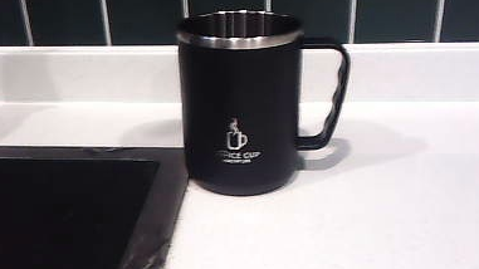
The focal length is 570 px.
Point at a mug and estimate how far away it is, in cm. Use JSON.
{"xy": [240, 54], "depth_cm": 35.6}
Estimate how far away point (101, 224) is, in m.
0.47
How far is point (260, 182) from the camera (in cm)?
39.0
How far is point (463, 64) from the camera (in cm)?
52.3
